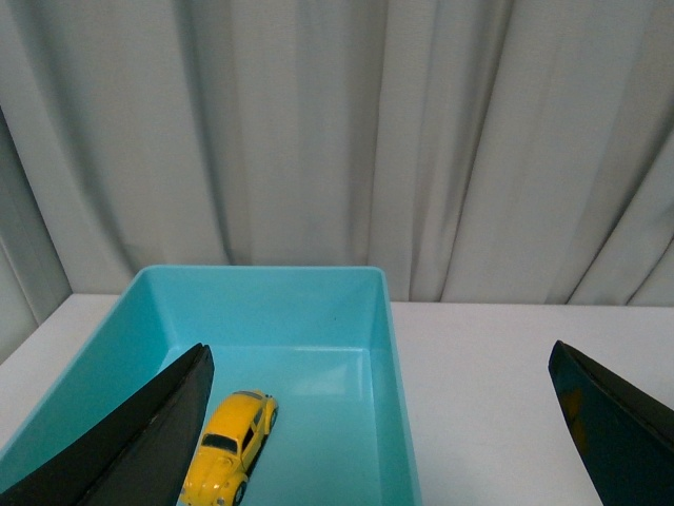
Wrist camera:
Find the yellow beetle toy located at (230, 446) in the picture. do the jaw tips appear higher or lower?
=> Higher
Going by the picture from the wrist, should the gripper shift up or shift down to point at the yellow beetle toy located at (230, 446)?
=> Down
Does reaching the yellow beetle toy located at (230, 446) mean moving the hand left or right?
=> Left
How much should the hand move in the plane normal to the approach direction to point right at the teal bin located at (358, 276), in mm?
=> 13 mm right, 156 mm down
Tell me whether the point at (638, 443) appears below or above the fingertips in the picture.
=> Below
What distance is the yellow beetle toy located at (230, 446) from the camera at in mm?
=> 313 mm
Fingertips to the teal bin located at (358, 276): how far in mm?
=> 319 mm
